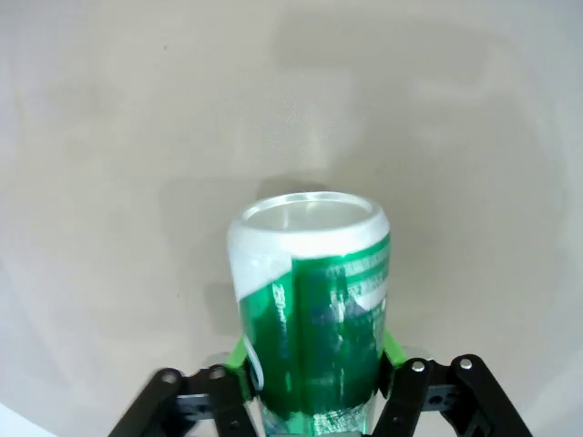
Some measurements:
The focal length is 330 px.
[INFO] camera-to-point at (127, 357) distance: 20.0 centimetres.
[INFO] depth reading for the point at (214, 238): 15.1 centimetres.
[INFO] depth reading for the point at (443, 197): 12.9 centimetres.
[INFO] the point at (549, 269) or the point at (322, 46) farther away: The point at (549, 269).
